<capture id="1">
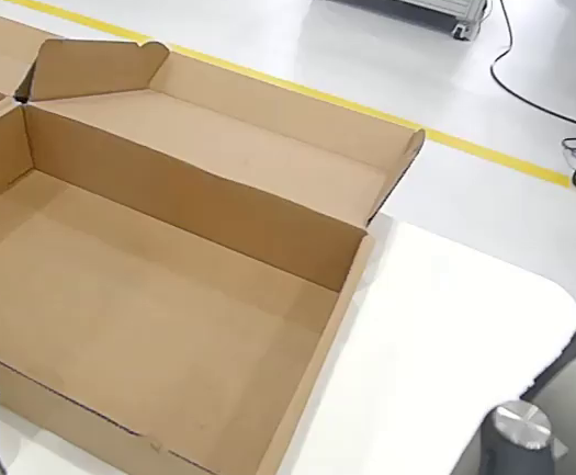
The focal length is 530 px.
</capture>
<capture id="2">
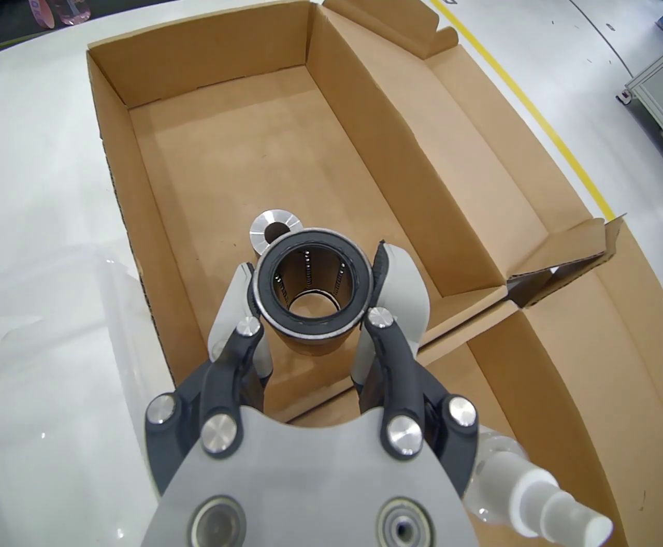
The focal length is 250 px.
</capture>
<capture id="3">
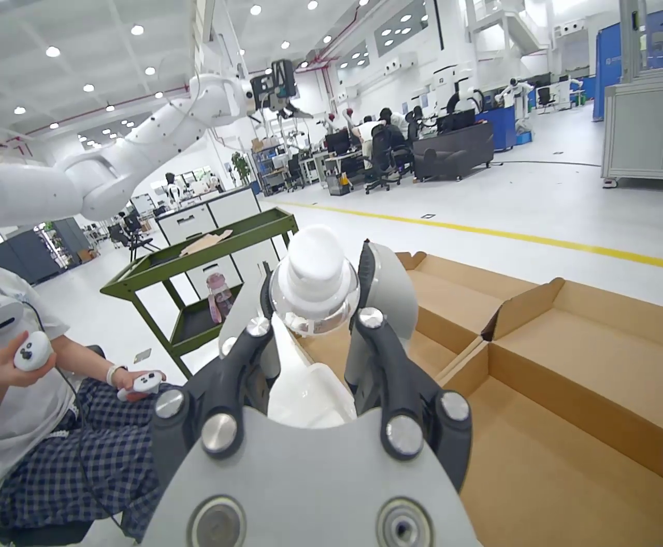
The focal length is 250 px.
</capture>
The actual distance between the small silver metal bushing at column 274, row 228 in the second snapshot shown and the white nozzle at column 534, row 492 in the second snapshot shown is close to 18.3 cm.
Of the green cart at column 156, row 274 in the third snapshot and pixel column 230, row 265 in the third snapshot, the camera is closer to the green cart at column 156, row 274 in the third snapshot.
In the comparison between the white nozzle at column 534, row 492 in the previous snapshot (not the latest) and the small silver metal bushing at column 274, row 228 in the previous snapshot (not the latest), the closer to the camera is the white nozzle.
